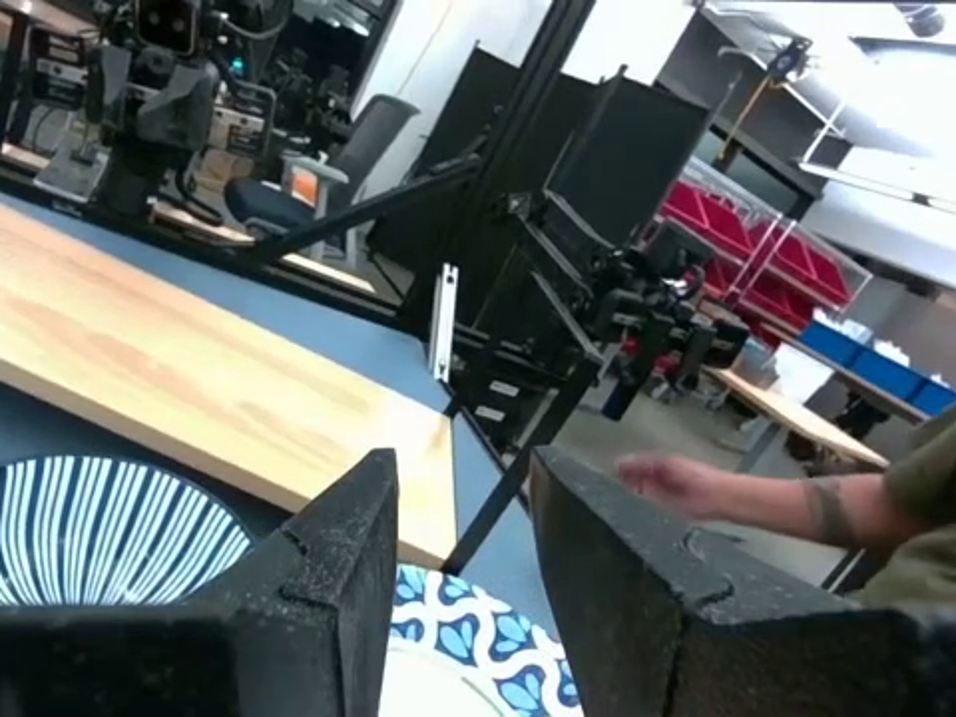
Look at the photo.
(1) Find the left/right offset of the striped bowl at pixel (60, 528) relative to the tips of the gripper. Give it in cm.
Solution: 14.8 centimeters to the left
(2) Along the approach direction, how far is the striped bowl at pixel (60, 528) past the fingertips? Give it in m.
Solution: approximately 0.121 meters
